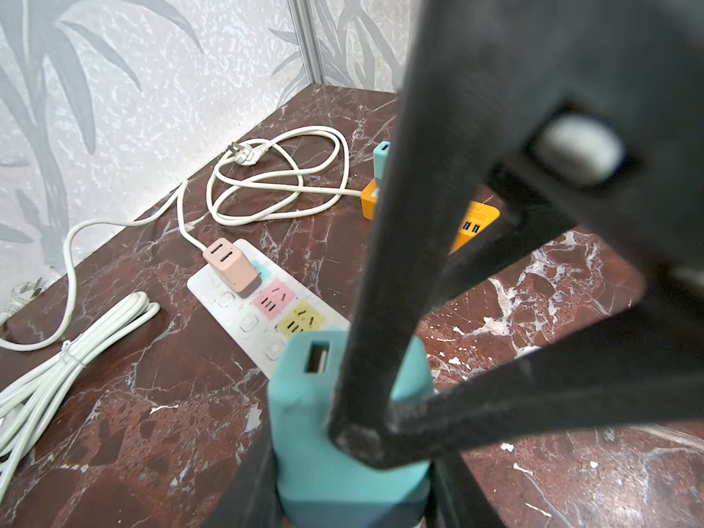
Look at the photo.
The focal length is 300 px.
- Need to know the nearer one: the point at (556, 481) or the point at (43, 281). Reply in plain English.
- The nearer one is the point at (556, 481).
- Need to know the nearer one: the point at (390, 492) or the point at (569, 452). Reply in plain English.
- The nearer one is the point at (390, 492).
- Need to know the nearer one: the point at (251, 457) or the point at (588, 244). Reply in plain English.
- The nearer one is the point at (251, 457).
